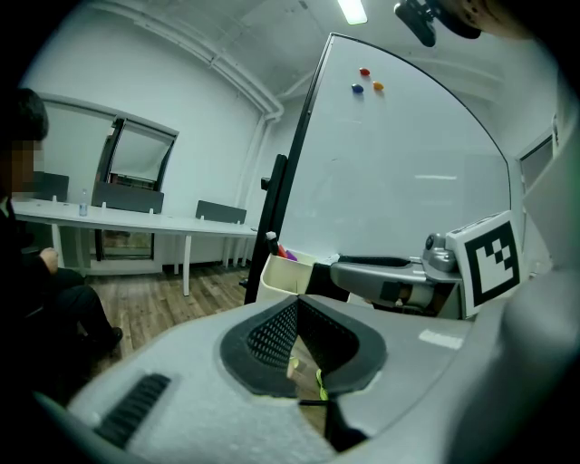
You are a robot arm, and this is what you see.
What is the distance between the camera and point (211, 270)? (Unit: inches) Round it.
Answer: Around 76 inches.
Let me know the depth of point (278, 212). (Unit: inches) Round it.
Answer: Around 10 inches.
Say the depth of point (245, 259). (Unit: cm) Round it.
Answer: Around 246 centimetres.
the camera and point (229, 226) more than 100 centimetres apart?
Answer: Yes.
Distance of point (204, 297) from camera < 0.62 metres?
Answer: No.
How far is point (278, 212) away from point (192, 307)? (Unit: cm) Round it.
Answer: Around 152 centimetres.
